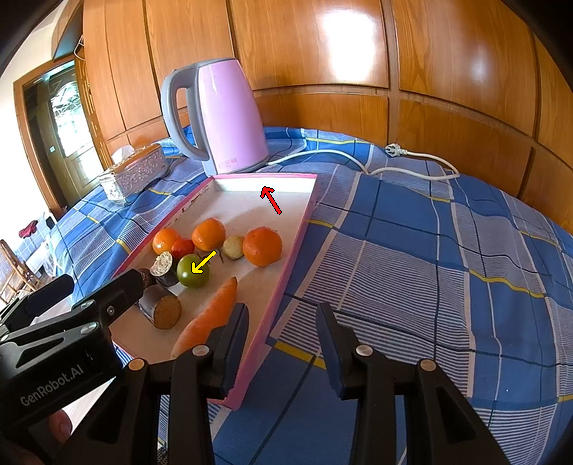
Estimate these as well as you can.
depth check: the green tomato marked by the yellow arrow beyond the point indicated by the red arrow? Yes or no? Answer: No.
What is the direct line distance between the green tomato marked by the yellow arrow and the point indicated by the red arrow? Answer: ~19.2 centimeters.
